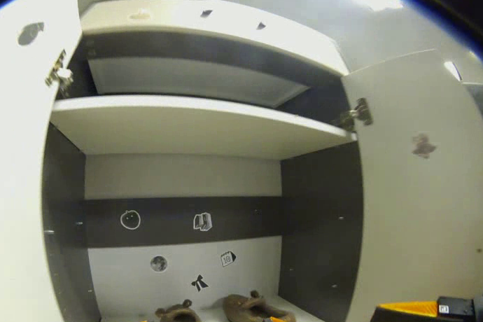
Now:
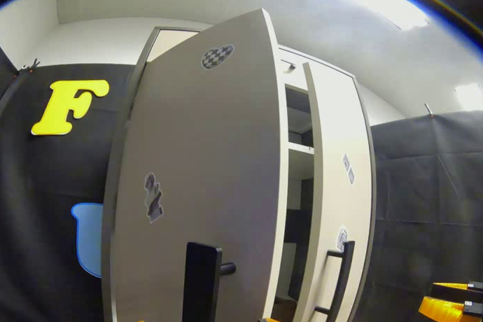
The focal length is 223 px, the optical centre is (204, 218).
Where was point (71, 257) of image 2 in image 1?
hidden
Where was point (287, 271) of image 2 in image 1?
[277, 268]
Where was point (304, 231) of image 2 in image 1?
[293, 221]
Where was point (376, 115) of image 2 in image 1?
hidden
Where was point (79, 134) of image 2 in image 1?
hidden
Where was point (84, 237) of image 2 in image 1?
hidden
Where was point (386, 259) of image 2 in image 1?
hidden
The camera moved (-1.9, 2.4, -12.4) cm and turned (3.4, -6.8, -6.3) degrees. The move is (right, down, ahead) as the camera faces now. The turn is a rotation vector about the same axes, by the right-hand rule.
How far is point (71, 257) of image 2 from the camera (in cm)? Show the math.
Match in image 1: hidden, so can't triangulate
Depth ≈ 81.7 cm
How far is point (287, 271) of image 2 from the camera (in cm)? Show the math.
Match in image 1: (277, 268)
Lens distortion: too large to triangulate
Depth ≈ 67.7 cm
